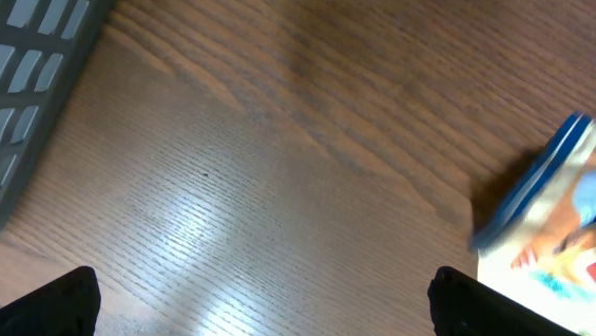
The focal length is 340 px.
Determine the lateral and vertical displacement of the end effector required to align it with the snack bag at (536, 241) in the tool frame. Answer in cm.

right 17.9 cm / down 6.8 cm

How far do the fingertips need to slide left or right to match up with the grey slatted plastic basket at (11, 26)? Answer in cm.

left 11.2 cm

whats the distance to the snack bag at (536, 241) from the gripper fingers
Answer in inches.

about 8.6 in

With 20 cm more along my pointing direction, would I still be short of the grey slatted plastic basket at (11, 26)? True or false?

false

